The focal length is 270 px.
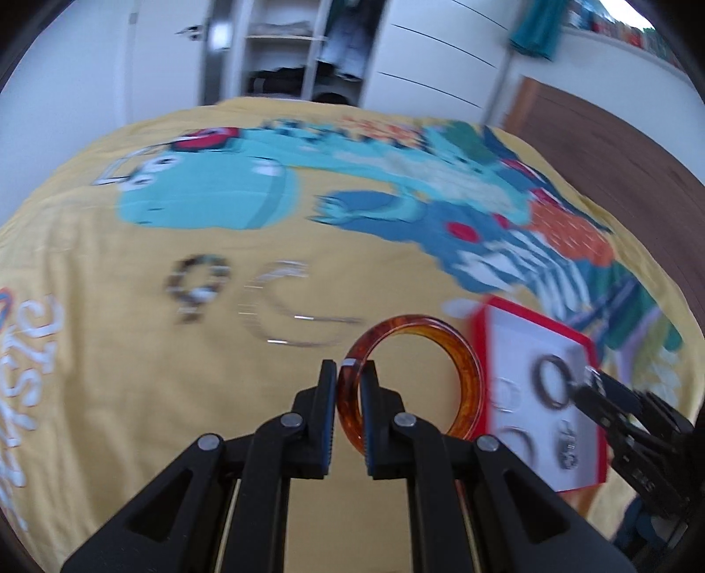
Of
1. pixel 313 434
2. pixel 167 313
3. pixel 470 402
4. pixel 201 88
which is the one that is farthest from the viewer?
pixel 201 88

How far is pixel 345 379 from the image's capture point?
0.11m

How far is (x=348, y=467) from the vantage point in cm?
17.3

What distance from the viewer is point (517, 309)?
0.881ft

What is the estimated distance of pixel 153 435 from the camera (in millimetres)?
149

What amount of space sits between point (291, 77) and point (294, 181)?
3.912 ft

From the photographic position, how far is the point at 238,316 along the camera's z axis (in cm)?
23.6

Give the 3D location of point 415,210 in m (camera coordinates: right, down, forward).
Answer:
(0.108, -0.140, 0.416)

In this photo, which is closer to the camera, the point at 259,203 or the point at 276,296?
the point at 276,296

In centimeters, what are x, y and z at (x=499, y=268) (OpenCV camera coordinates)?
(22.0, -4.2, 35.2)

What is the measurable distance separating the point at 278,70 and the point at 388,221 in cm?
135.9

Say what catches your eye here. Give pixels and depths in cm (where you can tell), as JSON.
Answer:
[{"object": "beaded bracelet", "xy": [196, 284]}, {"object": "yellow bedspread", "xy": [132, 397], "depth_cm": 16.1}, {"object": "box", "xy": [516, 335], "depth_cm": 28.6}, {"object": "amber bangle", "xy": [467, 375]}, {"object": "silver chain", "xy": [279, 341]}]

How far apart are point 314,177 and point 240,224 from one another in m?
0.17

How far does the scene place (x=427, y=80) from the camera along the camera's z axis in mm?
1034

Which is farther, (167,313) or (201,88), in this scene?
(201,88)

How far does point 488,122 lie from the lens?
1.21 meters

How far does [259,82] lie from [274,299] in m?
1.48

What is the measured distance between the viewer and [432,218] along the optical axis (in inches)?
16.25
